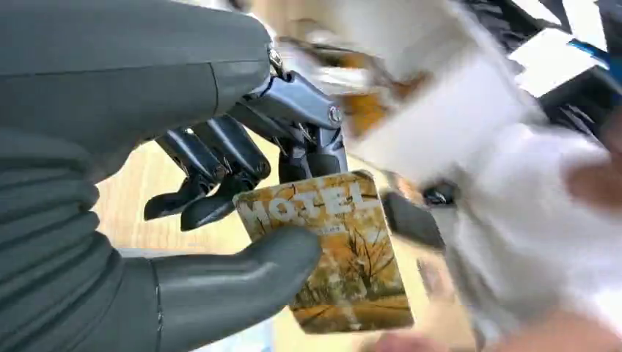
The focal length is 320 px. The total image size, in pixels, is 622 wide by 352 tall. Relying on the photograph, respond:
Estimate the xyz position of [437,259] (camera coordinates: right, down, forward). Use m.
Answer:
(0.215, 0.139, 0.537)

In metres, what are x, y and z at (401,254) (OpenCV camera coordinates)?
(0.130, 0.109, 0.454)

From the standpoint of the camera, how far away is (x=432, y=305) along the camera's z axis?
0.425m

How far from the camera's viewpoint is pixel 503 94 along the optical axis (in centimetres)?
52.3

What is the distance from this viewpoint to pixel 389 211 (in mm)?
491

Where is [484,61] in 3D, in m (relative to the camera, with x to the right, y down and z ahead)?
(0.253, -0.170, 0.458)

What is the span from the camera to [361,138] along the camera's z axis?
521 millimetres

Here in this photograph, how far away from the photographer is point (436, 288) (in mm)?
467

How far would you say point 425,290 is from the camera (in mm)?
438

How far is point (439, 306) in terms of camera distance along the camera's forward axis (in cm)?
44.0

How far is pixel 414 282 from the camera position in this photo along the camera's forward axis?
428mm

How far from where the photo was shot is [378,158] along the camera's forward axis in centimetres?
56.4
